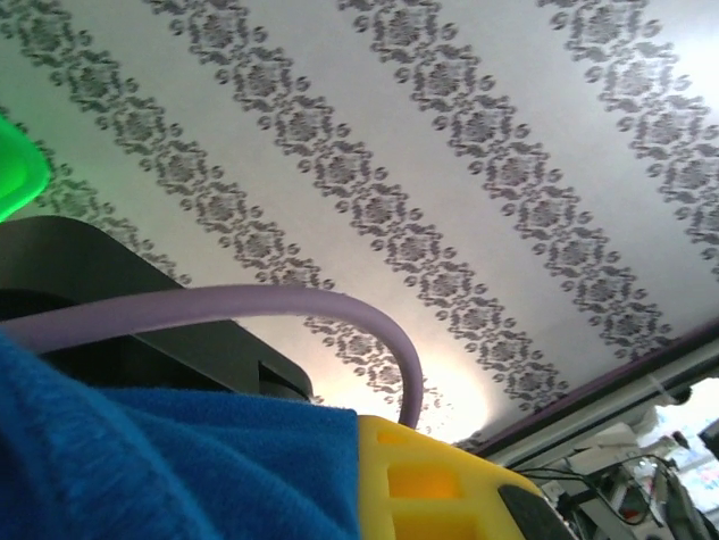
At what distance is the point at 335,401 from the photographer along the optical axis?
61.1cm

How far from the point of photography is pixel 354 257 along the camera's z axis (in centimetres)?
52.0

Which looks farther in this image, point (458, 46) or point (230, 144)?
point (230, 144)

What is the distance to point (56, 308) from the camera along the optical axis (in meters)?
0.090

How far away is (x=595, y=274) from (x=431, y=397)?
0.835 ft

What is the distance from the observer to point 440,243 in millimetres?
506

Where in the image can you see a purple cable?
(281, 302)

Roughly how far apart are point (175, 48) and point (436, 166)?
0.287 metres

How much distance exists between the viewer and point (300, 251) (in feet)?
1.711

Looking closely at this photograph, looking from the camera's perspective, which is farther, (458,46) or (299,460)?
(458,46)

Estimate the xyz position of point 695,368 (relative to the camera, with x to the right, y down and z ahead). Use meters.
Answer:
(0.389, 0.114, 0.516)

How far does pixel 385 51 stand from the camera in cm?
42.6

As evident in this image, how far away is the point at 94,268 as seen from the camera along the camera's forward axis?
0.327 ft

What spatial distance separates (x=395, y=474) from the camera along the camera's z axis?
7.1 centimetres

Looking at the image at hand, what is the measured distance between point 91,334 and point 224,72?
1.385 ft

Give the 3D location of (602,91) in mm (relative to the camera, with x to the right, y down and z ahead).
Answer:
(232, -170, 427)

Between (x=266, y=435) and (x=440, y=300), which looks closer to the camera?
(x=266, y=435)

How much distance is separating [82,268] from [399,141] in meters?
0.401
